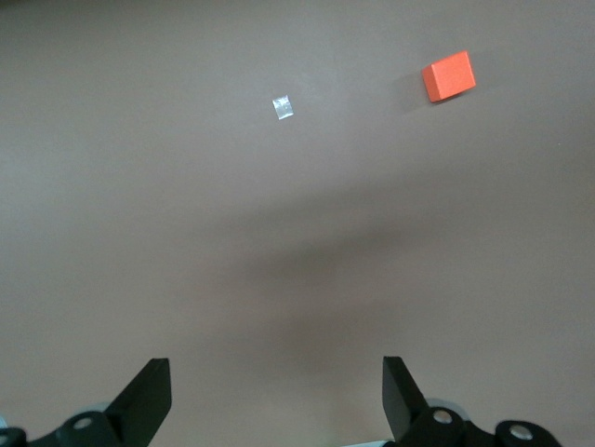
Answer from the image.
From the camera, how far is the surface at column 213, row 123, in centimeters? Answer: About 54.7 centimetres.
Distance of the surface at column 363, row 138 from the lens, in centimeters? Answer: About 54.5 centimetres.
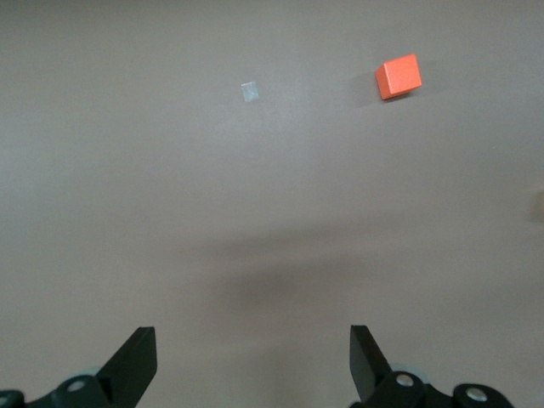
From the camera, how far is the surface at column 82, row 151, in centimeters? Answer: About 56.5 centimetres.
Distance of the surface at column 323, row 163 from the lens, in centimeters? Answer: About 55.9 centimetres.
